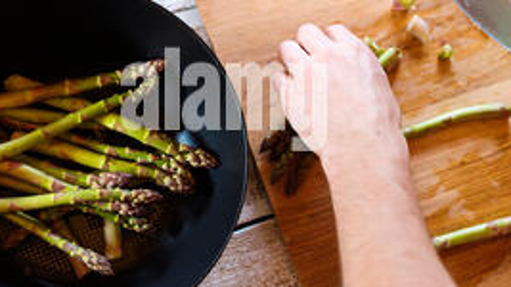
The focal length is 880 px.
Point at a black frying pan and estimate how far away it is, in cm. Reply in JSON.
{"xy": [54, 54], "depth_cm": 71.2}
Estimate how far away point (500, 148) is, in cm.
75.3
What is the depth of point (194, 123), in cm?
71.9
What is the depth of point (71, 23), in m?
0.690
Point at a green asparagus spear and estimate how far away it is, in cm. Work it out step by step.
Location: (129, 129)
Opposite edges: (6, 79), (217, 165)
Size in pixels = sqrt((217 - 6)^2 + (165 - 79)^2) = 228 px
Actual size ≈ 17.9 cm
Depth = focal length * actual size / size in pixels = 880 * 17.9 / 228 = 69.1 cm
